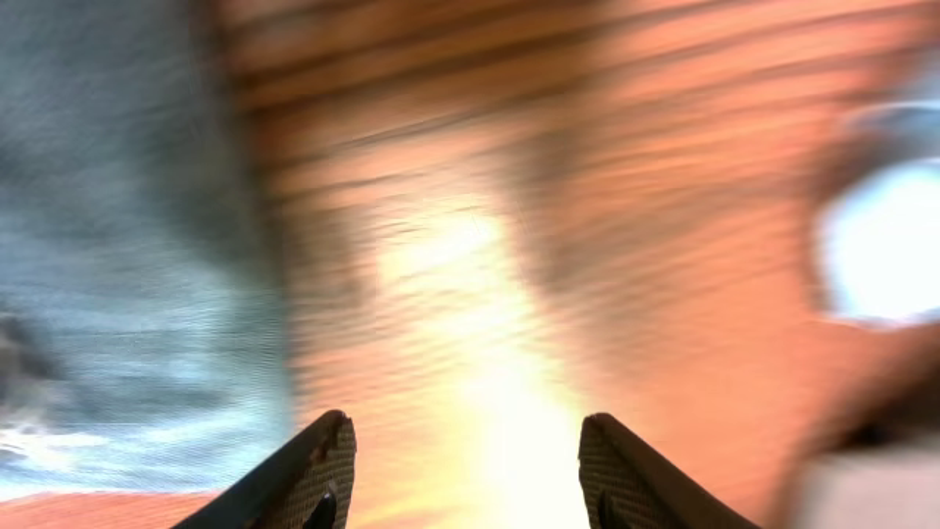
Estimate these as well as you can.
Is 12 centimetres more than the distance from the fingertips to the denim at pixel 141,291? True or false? True.
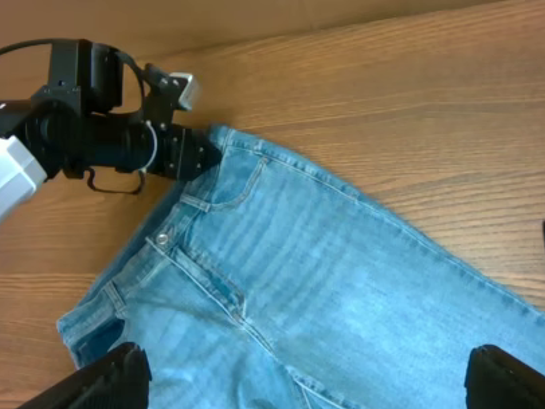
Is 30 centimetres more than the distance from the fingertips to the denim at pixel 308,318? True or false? False.
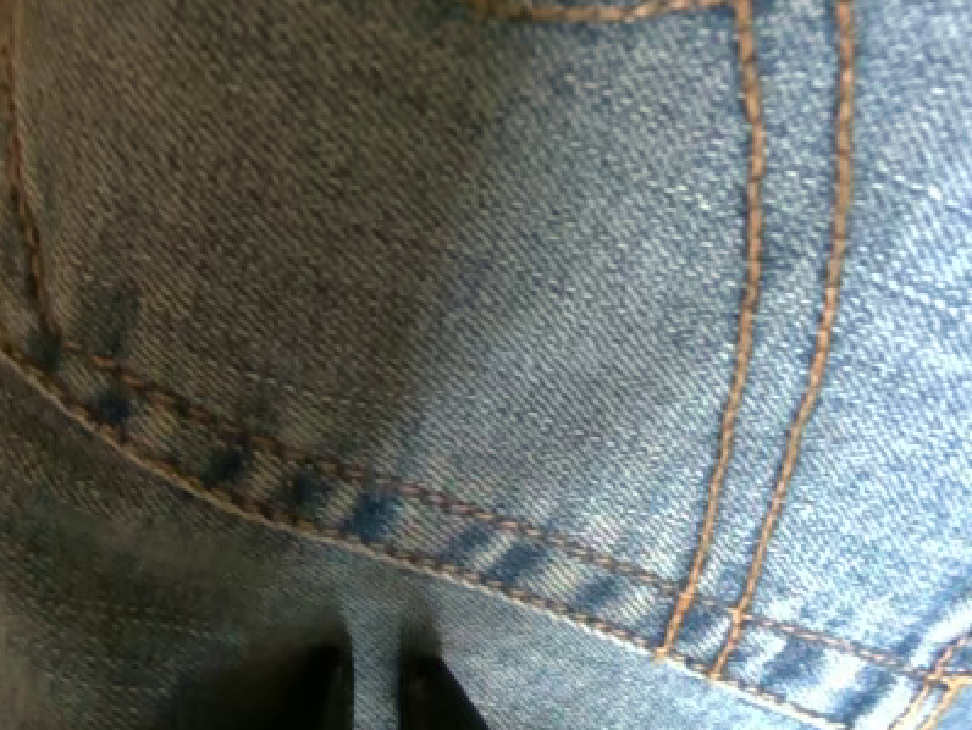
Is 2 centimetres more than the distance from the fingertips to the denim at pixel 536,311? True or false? False.
